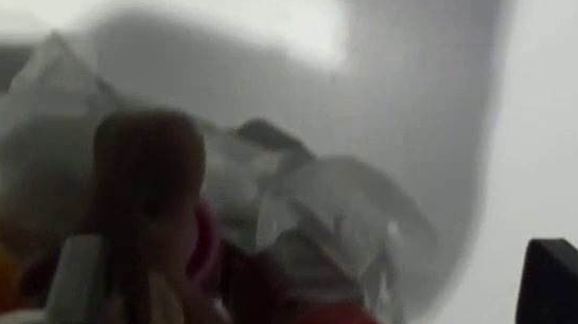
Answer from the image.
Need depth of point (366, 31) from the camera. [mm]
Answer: 398 millimeters
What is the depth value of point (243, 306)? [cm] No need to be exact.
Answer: 37 centimeters
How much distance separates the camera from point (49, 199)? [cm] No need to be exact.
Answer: 34 centimeters
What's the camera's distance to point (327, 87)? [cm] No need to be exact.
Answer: 40 centimeters
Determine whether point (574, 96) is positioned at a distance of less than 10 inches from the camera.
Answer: No
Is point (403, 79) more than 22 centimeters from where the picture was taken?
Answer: Yes
